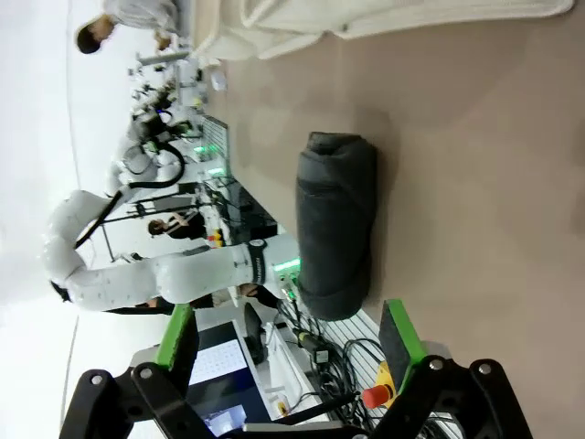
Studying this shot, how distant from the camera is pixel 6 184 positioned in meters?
3.50

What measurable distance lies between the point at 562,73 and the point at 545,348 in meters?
0.18

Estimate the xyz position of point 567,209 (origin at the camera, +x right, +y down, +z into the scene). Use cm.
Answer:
(16.3, -1.0, 15.0)

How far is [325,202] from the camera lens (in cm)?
30.5

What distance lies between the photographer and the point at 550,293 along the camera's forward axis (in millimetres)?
165

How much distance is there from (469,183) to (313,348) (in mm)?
700

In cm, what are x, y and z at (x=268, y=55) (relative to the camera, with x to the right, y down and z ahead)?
(-4.6, -31.0, 54.9)

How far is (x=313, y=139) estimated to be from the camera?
321mm

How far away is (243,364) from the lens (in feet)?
3.68

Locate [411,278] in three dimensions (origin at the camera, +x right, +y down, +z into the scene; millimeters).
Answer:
(113, 50, 303)

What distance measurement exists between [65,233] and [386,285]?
773 millimetres

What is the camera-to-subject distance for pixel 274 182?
626mm

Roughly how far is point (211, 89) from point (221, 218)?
90.6 centimetres

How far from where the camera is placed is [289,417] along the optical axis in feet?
1.96

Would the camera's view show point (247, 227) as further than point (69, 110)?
No

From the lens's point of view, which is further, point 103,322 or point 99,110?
point 99,110

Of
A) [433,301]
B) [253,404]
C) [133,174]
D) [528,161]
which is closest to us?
[528,161]

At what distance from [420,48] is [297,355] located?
1024 millimetres

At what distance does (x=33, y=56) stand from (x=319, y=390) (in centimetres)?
533.1

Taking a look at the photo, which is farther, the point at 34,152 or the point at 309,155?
the point at 34,152

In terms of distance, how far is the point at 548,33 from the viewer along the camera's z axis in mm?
132

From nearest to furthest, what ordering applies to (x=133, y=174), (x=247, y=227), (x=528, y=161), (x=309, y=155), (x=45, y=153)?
(x=528, y=161) → (x=309, y=155) → (x=133, y=174) → (x=247, y=227) → (x=45, y=153)

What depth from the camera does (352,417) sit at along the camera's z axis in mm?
723
